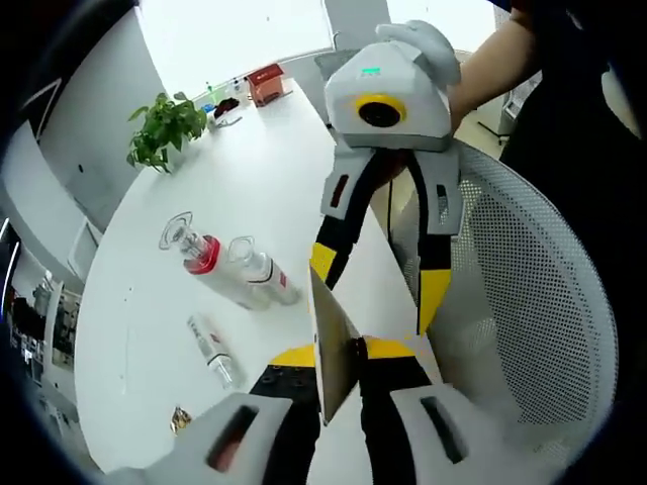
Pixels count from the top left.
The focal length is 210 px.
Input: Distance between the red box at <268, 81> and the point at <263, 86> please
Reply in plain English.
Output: 41 mm or so.
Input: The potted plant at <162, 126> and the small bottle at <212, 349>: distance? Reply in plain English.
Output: approx 790 mm
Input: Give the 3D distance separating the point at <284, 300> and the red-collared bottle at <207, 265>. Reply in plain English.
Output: I'd say 112 mm.
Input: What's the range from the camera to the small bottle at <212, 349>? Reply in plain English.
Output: I'd estimate 225 mm.
